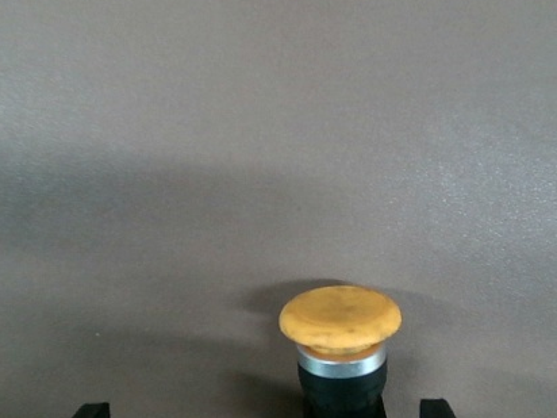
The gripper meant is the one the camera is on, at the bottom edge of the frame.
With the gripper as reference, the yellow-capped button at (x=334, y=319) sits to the right.
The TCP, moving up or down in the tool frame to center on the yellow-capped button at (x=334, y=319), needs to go 29 millimeters up.
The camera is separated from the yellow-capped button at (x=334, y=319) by 163 millimeters.
